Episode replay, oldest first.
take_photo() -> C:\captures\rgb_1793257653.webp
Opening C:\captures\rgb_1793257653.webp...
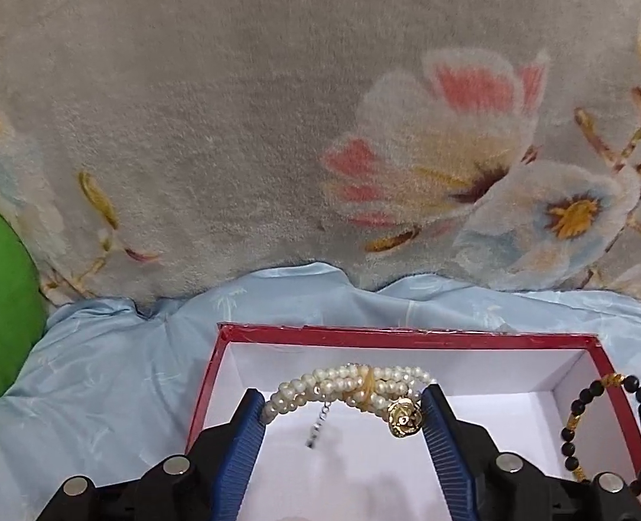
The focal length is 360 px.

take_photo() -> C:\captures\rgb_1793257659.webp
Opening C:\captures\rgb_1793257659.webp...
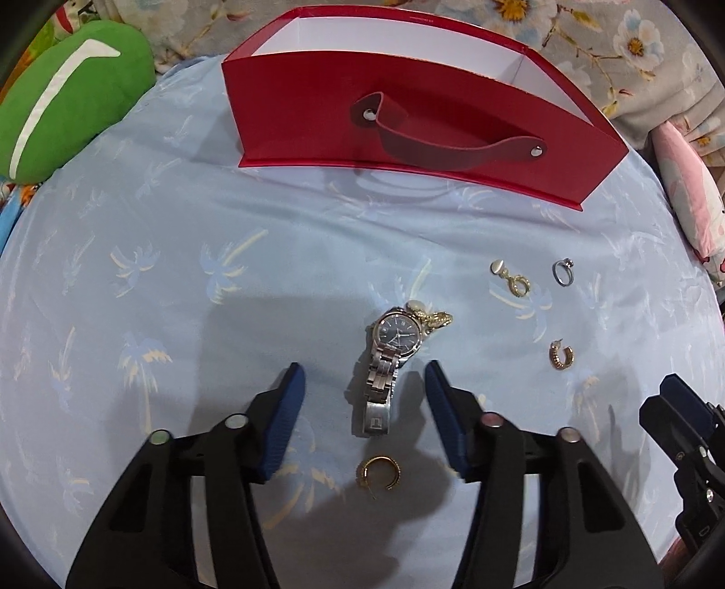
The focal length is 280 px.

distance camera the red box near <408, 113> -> That's 15.3 cm.
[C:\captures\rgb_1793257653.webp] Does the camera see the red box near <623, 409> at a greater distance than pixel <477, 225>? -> no
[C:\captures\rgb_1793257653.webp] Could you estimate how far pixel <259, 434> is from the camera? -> I'd estimate 10.4 cm.
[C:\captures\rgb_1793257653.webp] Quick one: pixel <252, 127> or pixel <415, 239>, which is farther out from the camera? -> Farther: pixel <415, 239>
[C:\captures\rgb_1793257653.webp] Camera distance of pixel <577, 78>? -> 21.2 cm.
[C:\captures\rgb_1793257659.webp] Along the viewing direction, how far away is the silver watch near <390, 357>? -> The silver watch near <390, 357> sits about 11.9 cm away.
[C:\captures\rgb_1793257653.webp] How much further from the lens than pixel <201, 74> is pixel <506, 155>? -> Close to 4.3 cm.
